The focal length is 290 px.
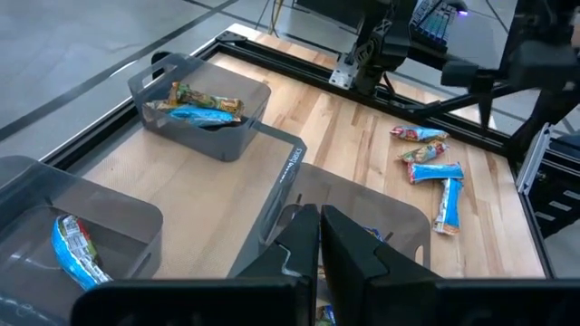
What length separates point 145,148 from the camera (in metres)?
0.461

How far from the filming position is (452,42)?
893mm

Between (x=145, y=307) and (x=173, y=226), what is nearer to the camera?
(x=145, y=307)

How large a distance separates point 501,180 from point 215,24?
269.5 centimetres

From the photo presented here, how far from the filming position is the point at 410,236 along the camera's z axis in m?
0.395

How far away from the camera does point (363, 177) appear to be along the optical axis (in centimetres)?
52.0

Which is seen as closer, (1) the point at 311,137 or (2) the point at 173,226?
(2) the point at 173,226

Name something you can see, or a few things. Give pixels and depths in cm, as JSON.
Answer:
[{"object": "trays", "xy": [204, 136], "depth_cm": 45.1}]

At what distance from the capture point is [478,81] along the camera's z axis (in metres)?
0.369

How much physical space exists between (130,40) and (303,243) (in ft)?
8.721

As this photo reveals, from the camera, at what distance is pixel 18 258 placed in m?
0.318

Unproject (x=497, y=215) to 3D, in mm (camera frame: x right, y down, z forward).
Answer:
(370, 90, 523)

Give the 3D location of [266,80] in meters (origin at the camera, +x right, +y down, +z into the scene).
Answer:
(-0.059, -0.196, 0.670)

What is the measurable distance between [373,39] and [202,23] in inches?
98.23

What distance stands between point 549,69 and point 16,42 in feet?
8.966

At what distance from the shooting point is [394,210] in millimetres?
397

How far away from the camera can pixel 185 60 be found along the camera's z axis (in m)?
0.536

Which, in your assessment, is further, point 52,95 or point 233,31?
point 52,95
